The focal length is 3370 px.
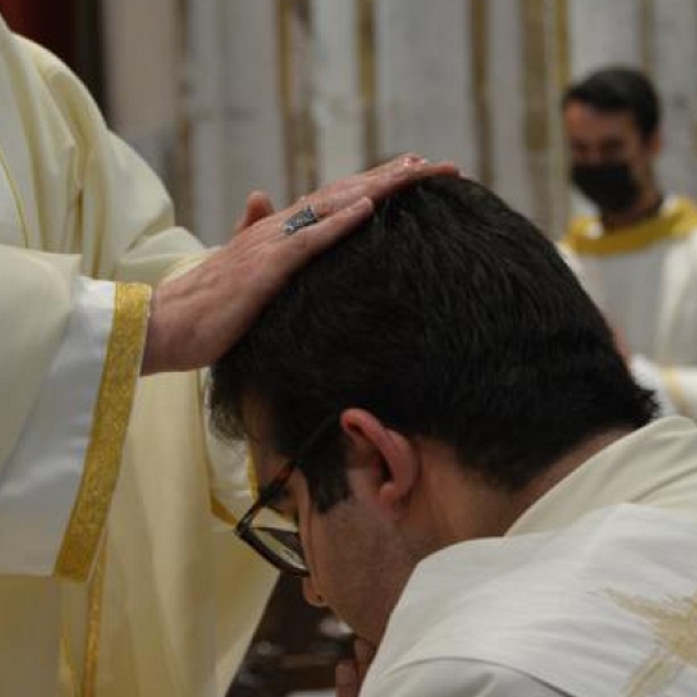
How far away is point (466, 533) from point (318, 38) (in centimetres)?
613

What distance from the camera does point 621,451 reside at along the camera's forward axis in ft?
8.01

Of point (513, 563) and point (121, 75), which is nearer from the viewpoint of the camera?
point (513, 563)

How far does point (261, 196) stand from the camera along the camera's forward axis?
10.9 feet

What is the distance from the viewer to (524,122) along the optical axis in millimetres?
8788

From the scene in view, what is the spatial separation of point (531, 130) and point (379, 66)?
45cm

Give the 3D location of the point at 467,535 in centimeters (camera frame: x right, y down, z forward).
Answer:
(9, 14, 254)

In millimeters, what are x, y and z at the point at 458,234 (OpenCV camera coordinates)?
(88, -91, 2693)

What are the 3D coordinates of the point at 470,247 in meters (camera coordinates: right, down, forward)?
(0.10, -0.08, 2.67)

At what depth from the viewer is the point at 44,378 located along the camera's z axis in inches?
122

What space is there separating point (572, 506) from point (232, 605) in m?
1.51

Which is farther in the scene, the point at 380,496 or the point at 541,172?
the point at 541,172

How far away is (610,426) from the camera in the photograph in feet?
8.48

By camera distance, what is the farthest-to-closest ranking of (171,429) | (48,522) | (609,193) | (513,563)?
(609,193), (171,429), (48,522), (513,563)

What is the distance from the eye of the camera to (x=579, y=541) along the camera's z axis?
228cm

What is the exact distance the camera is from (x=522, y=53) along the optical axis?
8831mm

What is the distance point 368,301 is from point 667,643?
0.52 m

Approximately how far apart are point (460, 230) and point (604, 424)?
0.22 metres

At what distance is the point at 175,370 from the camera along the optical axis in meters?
3.09

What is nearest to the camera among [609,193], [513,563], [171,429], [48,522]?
[513,563]

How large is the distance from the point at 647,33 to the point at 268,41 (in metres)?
1.08

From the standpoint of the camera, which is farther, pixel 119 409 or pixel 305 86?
pixel 305 86

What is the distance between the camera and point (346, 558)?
2.66 m
